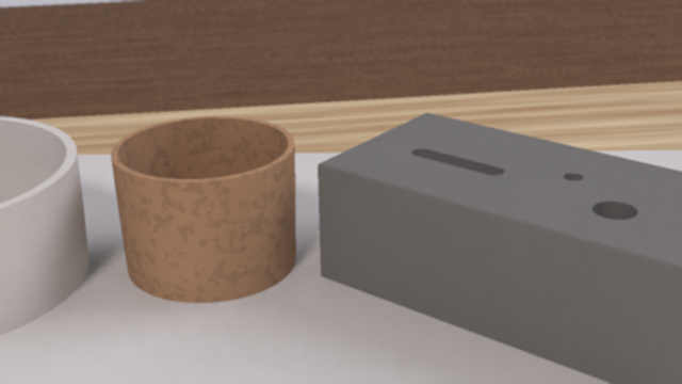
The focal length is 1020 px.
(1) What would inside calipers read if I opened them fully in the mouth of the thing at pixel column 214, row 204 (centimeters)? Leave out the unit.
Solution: 4.5
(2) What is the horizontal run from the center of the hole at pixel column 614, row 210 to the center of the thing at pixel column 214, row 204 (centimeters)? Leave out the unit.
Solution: 10.8
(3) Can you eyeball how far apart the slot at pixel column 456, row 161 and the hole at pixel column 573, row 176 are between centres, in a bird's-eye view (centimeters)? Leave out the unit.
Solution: 3.0
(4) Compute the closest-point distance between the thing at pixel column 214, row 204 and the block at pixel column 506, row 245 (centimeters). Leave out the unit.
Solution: 0.8
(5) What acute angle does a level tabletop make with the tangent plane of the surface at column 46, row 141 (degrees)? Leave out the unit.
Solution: 90
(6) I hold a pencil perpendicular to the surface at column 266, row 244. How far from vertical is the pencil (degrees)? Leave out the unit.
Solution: 88
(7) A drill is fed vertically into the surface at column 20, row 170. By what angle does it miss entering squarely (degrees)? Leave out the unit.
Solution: 89
